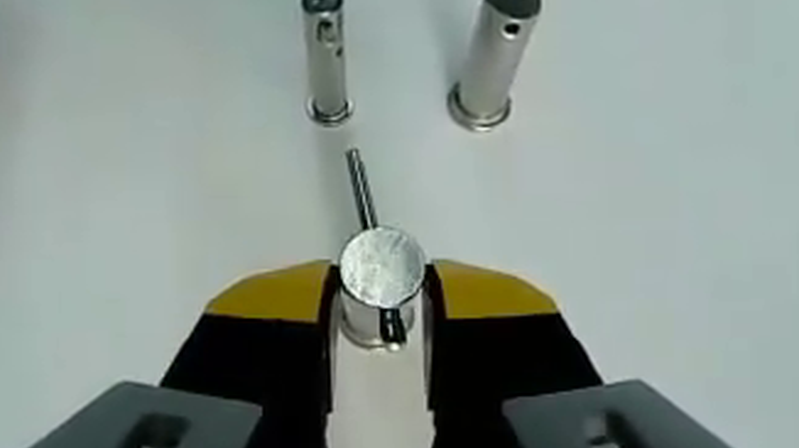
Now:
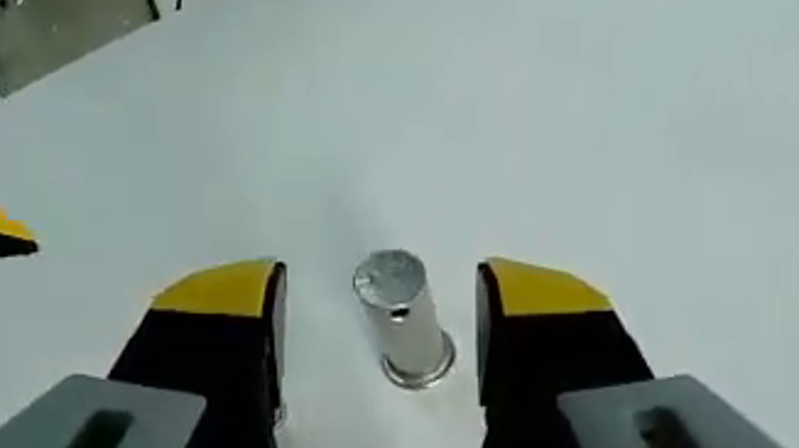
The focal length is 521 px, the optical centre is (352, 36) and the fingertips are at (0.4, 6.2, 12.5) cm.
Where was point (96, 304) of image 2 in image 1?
[177, 9]
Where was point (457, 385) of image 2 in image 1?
[501, 139]
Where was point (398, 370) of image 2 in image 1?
[460, 105]
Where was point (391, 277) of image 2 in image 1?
out of view
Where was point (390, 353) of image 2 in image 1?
[464, 84]
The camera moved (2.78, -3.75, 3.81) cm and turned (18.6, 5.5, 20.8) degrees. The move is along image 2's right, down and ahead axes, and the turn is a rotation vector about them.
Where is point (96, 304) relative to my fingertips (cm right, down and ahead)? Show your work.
Match in image 1: (177, 9)
Lens distortion: too large to triangulate
Depth ≈ 20.2 cm
Right of the camera ≈ -12.2 cm
Down from the camera ≈ 12.8 cm
Offset = (right, down, depth) - fingertips = (-12.2, 12.8, 20.2) - (0.4, 6.2, 12.5) = (-12.6, 6.6, 7.7) cm
Would closing now pinch that exact spot? no
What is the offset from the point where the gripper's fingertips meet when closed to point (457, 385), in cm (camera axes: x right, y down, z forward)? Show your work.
Match in image 1: (501, 139)
Lens distortion: too large to triangulate
Depth ≈ 14.7 cm
Right of the camera ≈ 3.6 cm
Down from the camera ≈ 12.0 cm
Offset = (right, down, depth) - fingertips = (3.6, 12.0, 14.7) - (0.4, 6.2, 12.5) = (3.2, 5.8, 2.2) cm
Would closing now pinch that exact spot? no
